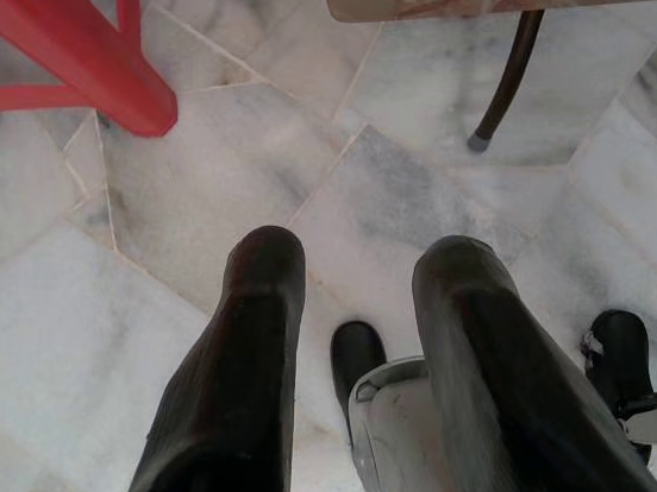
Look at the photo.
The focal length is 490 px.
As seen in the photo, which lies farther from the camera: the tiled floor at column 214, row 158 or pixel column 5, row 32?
The tiled floor at column 214, row 158.
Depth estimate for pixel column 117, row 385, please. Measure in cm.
64.4 cm.
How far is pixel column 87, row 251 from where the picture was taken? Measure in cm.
65.8 cm.
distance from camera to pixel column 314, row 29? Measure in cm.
67.1 cm.
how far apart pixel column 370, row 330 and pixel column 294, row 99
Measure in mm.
331 mm.
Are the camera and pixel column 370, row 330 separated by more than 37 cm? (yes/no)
Yes.
